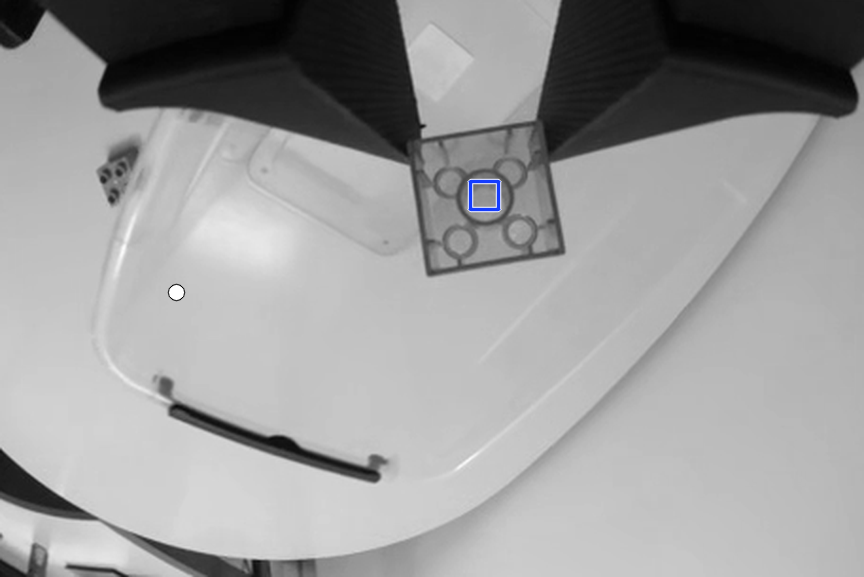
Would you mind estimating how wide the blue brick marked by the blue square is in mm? 33 mm.
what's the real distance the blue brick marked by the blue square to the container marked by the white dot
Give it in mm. 320 mm.
